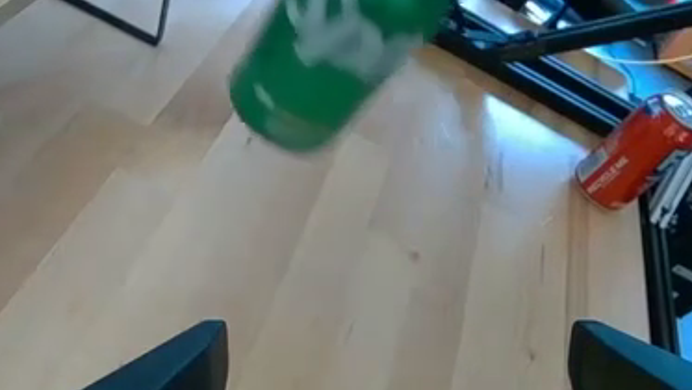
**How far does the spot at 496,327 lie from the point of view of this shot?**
47.4 centimetres

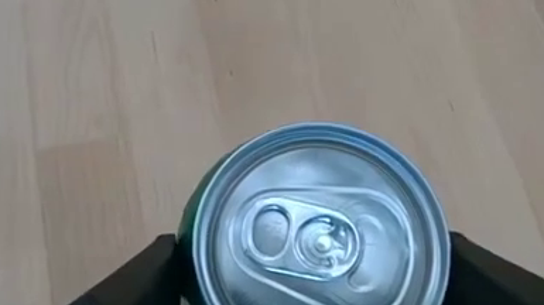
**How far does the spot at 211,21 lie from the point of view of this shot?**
22.6 centimetres

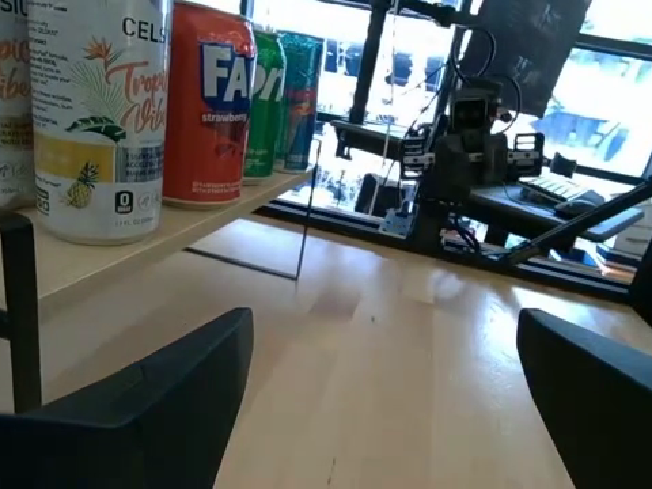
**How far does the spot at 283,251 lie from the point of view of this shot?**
65.1 centimetres

